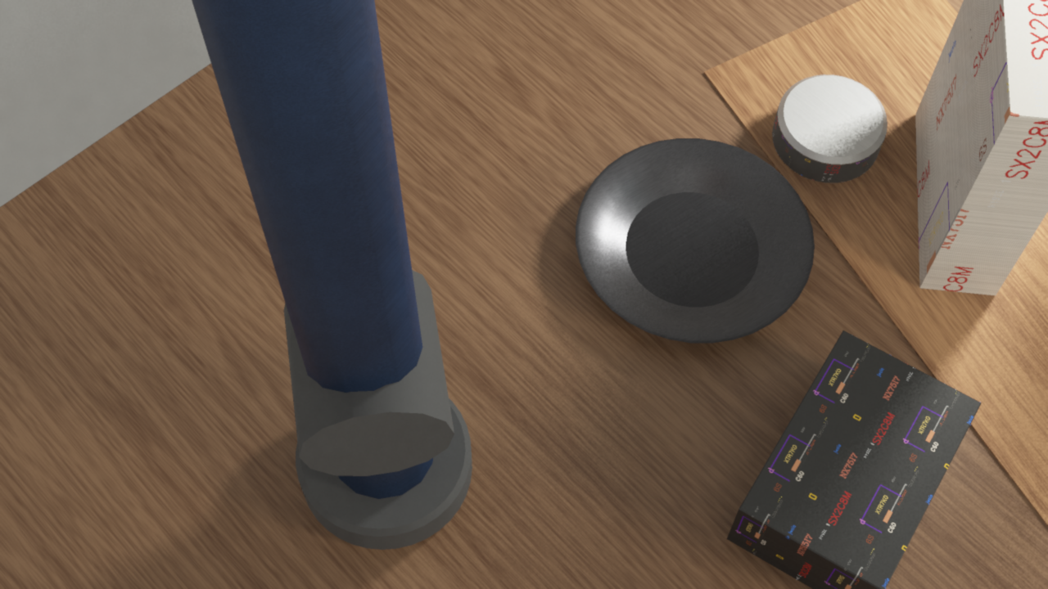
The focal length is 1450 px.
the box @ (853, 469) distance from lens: 95.3 centimeters.
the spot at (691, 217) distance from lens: 111.2 centimeters.
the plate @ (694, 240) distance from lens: 110.2 centimeters.
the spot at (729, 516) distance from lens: 100.0 centimeters.
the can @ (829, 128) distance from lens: 111.2 centimeters.
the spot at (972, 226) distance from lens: 100.4 centimeters.
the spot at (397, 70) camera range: 118.1 centimeters.
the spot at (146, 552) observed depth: 98.4 centimeters.
